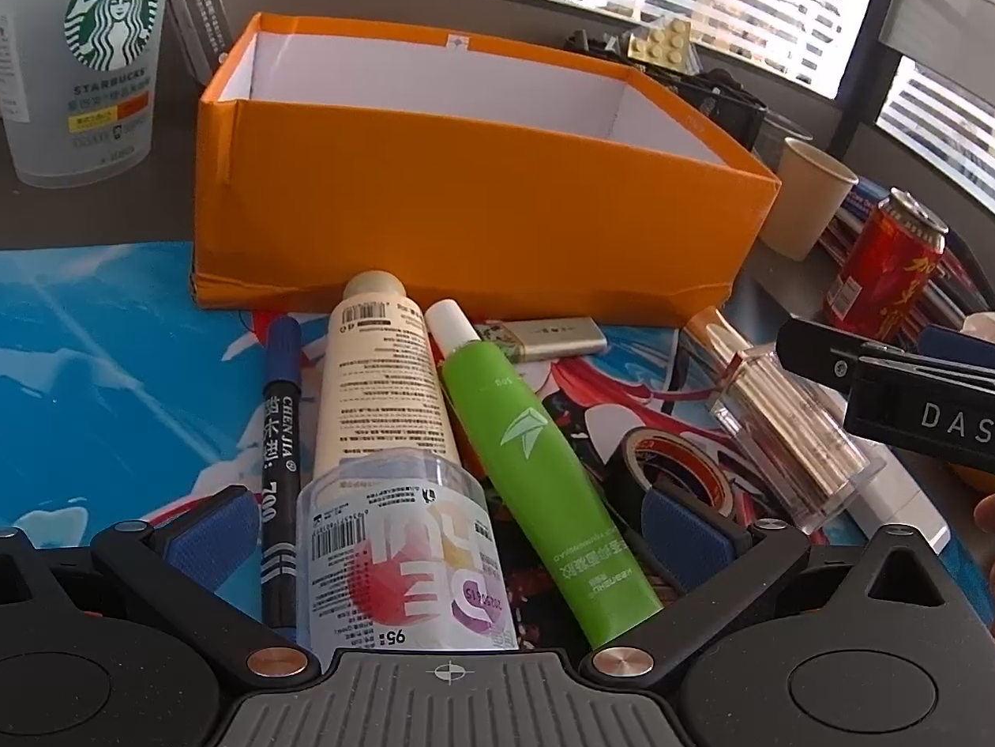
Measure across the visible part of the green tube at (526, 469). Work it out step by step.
Physical size ≈ 3.1 cm
Opposite edges: (495, 489), (568, 445)
Apparent size = sqrt((568 - 495)^2 + (489 - 445)^2) = 85 px
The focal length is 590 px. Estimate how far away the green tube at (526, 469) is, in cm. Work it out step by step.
Depth = focal length * physical size / apparent size = 590 * 3.1 / 85 = 21.5 cm
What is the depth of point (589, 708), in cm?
5.2
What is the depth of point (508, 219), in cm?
25.6
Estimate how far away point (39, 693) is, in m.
0.045
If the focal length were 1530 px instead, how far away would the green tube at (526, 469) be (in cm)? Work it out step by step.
Depth = focal length * physical size / apparent size = 1530 * 3.1 / 85 = 55.8 cm
